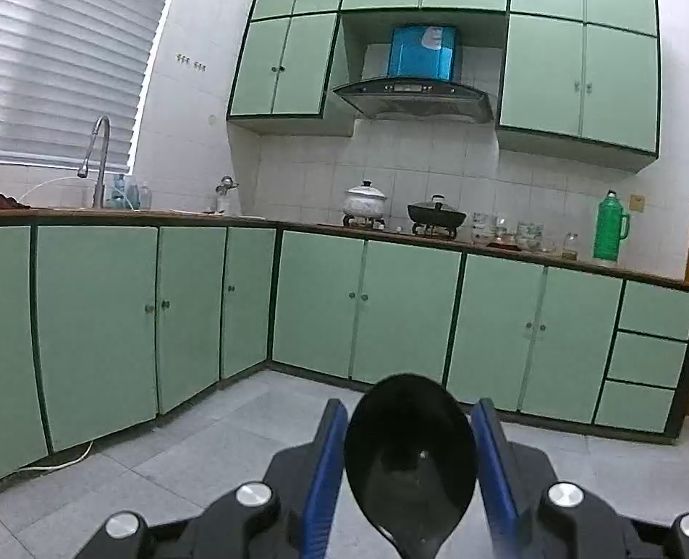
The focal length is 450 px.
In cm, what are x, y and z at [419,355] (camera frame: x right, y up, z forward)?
(34.6, -35.4, 203.1)

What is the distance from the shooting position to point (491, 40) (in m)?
2.174

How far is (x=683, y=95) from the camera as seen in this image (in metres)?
1.857

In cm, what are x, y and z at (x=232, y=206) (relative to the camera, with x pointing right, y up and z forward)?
(-66.9, 43.3, 256.3)

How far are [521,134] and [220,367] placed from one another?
1.763 meters

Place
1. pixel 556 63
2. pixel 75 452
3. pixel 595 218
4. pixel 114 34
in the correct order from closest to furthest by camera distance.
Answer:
pixel 75 452, pixel 114 34, pixel 556 63, pixel 595 218

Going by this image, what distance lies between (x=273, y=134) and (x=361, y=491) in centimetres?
294.1

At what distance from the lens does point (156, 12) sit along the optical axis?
5.828 ft

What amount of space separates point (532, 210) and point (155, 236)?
1892 millimetres

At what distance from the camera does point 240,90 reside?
2.444 metres

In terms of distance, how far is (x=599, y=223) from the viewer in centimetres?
174.5

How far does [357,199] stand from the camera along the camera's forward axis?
2.294 meters

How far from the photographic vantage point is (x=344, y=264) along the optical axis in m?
2.142

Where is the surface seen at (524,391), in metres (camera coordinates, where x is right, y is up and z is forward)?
(0.803, -0.505, 1.842)

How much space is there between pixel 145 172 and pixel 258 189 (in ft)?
3.338

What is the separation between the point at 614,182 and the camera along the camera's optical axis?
2.081m

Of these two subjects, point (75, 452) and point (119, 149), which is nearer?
point (75, 452)

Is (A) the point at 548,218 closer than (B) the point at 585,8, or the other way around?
(B) the point at 585,8

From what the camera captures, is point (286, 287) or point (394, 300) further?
point (286, 287)

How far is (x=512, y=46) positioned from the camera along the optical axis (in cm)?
182.7

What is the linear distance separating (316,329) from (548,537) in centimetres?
218.5

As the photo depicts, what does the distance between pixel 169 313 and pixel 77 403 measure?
19.66 inches

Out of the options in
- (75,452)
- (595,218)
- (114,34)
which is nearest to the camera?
(75,452)
